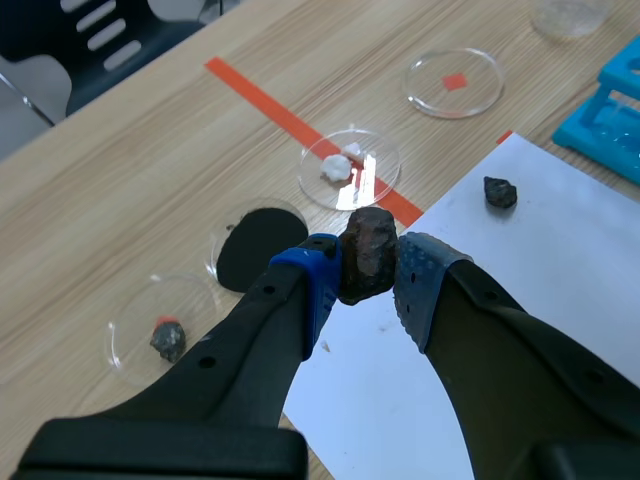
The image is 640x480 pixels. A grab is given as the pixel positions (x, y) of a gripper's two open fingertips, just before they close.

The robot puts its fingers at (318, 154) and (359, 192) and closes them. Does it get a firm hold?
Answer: Yes

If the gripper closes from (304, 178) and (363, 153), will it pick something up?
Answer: No

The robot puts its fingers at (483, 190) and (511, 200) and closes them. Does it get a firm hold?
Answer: No

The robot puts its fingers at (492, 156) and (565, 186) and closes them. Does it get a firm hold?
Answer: No

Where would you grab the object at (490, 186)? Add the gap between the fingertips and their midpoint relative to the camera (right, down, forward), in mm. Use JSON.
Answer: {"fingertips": [[485, 224], [507, 172]], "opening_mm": 53, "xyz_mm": [137, -39, 309]}

